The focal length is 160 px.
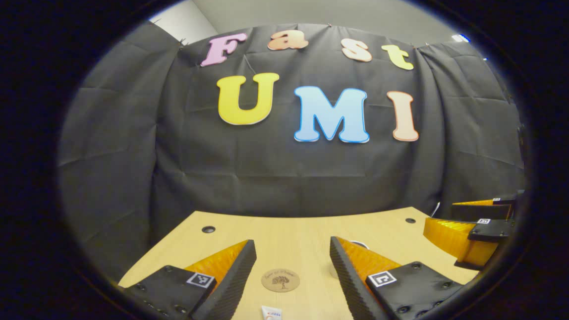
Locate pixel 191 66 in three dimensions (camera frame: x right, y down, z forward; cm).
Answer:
(-70.0, -79.6, 82.2)

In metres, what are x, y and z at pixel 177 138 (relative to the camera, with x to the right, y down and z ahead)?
(-0.704, -0.167, 0.862)

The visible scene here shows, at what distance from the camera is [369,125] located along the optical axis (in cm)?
80.6

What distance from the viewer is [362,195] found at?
2.757 ft

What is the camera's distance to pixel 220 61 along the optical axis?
2.695 feet

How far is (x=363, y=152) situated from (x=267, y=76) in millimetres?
759

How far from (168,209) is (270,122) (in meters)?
1.011

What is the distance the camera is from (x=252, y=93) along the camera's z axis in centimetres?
84.4

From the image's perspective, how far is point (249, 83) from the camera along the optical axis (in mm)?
837

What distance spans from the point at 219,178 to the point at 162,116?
2.274 feet

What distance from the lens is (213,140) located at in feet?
2.816

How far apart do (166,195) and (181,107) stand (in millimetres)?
707

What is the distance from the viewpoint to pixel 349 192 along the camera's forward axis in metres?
0.842

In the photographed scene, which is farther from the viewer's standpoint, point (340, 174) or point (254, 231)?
point (340, 174)

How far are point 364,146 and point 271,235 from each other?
2.341 ft

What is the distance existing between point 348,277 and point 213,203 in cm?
96.9

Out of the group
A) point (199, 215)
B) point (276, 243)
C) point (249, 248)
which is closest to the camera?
point (249, 248)

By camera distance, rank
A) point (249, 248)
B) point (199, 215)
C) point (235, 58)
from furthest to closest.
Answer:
1. point (235, 58)
2. point (199, 215)
3. point (249, 248)

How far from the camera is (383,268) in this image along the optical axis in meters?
0.065

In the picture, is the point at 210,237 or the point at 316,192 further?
the point at 316,192

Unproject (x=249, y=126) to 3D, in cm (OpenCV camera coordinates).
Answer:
(-19.7, -21.2, 84.9)

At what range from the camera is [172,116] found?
852 millimetres

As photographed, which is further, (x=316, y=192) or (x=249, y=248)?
(x=316, y=192)
